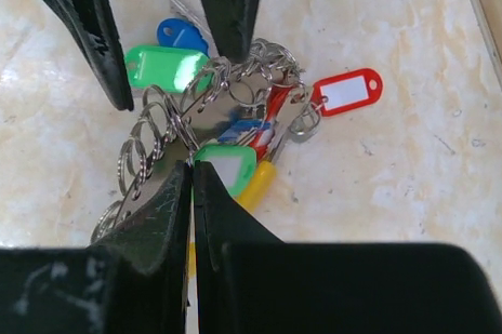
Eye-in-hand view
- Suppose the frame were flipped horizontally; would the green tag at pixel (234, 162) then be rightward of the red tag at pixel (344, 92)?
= yes
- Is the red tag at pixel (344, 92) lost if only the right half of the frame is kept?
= no
